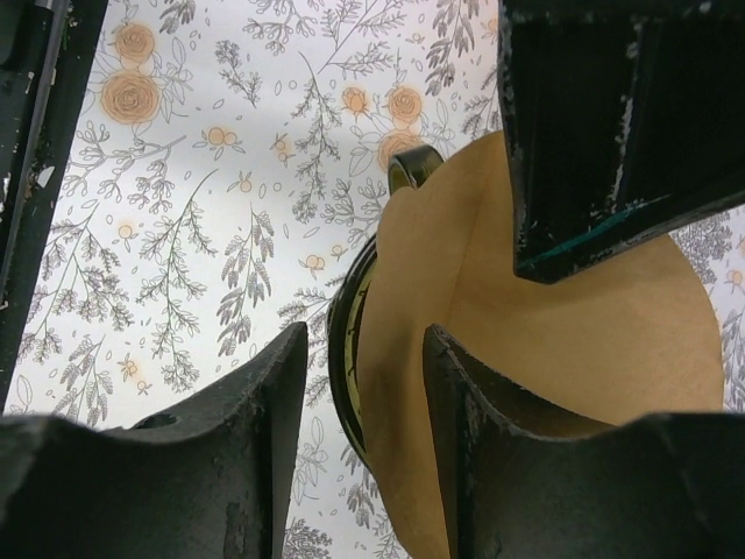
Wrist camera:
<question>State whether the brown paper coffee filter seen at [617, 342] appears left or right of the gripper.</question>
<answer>Right</answer>
